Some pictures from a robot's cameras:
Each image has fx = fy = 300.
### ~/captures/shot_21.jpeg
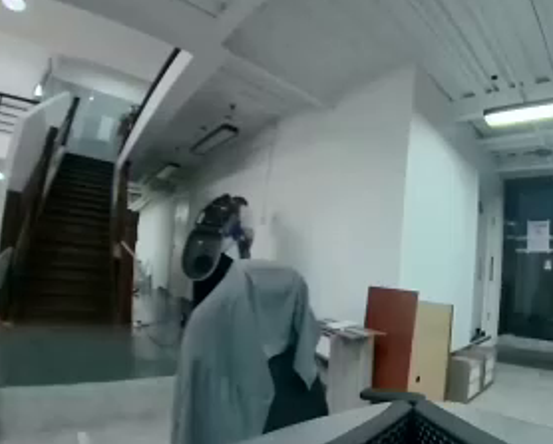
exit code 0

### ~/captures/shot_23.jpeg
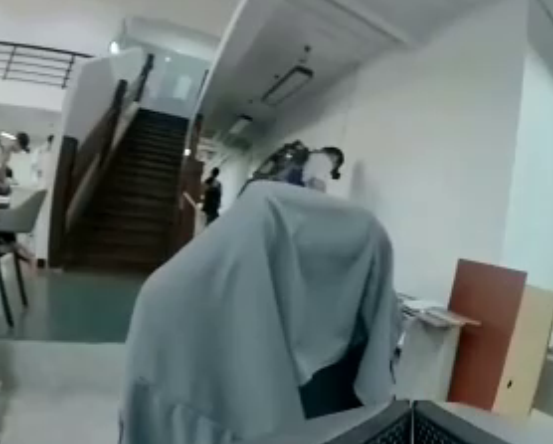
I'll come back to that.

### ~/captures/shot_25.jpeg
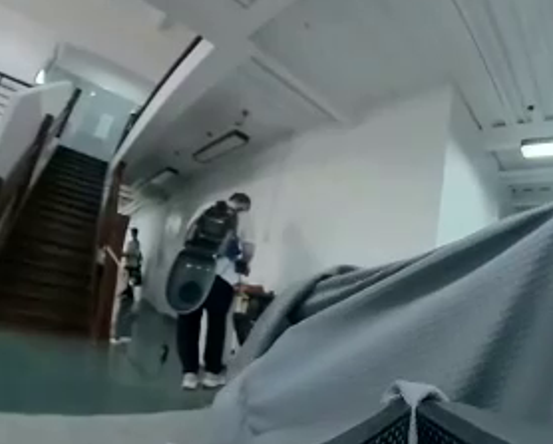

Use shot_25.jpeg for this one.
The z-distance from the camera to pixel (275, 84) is 2.82 meters.
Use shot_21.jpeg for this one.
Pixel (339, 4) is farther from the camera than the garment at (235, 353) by 1.06 meters.
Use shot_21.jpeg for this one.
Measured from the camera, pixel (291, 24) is 2.22 meters away.
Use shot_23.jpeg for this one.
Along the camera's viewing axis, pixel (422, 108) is 2.02 meters out.
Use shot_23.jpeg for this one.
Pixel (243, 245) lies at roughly 0.40 meters from the camera.
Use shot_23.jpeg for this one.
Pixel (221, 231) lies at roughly 0.42 meters from the camera.
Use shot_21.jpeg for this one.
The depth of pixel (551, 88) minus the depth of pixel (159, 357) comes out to -0.95 meters.
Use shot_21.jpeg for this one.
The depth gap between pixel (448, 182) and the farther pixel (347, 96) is 0.38 meters.
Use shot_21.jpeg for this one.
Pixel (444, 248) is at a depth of 2.35 meters.
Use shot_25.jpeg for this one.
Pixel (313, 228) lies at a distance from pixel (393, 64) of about 1.54 meters.
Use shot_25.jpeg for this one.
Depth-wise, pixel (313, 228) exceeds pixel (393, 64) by 0.68 meters.
